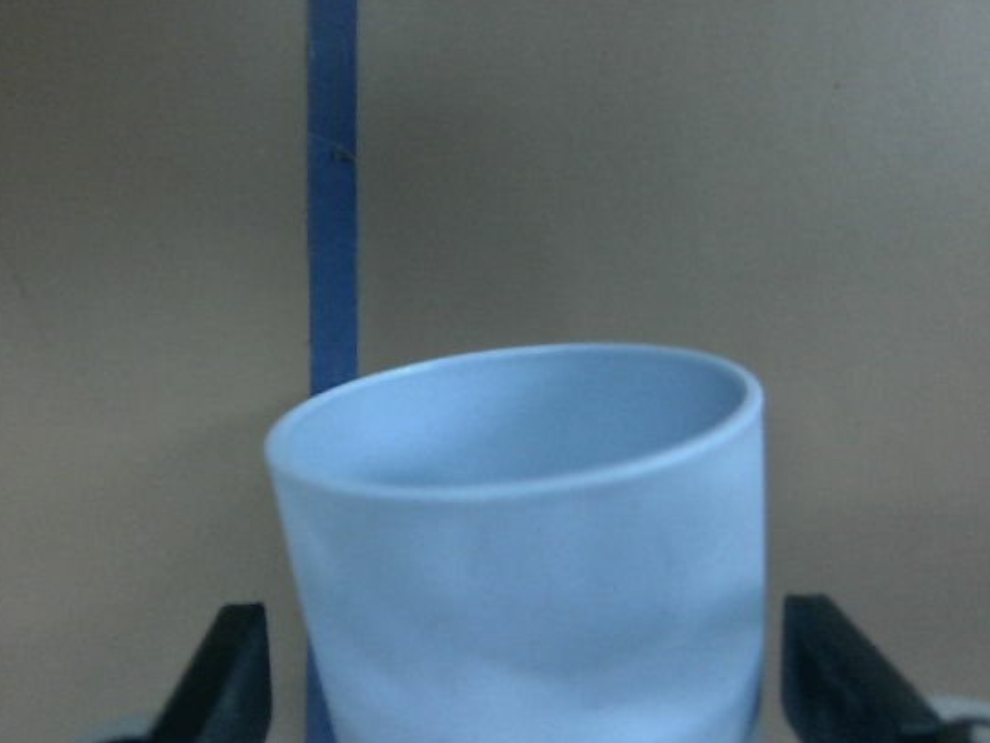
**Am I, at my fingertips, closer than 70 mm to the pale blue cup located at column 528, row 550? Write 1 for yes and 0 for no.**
1

